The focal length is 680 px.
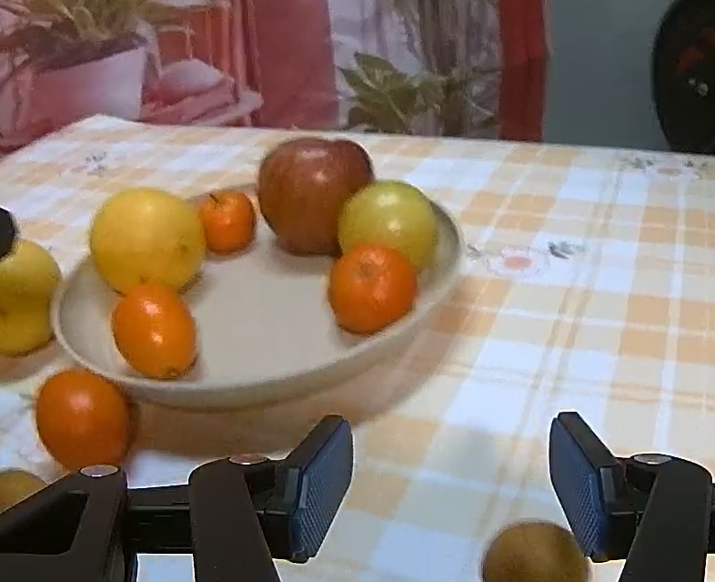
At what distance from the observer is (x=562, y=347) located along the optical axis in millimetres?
270

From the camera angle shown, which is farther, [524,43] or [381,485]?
[524,43]

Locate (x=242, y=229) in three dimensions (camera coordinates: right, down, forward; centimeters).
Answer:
(-6.3, -3.3, 36.5)

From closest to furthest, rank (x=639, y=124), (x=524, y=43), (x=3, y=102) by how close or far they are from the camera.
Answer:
(x=3, y=102), (x=524, y=43), (x=639, y=124)

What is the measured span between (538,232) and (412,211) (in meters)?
0.092

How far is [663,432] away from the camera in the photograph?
21.8 centimetres

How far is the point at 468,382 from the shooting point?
0.260 m

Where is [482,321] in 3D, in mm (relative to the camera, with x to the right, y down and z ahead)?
(55, 13, 296)

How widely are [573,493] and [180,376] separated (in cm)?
20.5

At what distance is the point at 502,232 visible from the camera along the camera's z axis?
366 mm

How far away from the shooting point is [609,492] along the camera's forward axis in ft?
0.312

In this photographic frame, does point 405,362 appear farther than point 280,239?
No

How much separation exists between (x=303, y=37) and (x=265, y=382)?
2.400ft

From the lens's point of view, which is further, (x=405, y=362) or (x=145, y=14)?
(x=145, y=14)

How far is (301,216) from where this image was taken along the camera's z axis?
1.094ft

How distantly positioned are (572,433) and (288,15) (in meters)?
0.828

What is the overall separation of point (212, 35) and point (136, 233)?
0.575 m

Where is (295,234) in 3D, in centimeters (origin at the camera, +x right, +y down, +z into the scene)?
(-3.2, -2.8, 34.1)

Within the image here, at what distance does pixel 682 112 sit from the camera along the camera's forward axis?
133.1cm

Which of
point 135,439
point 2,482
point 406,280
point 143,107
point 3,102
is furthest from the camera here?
point 143,107

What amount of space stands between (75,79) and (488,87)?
622 mm

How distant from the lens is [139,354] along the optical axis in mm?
267

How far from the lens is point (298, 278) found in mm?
339
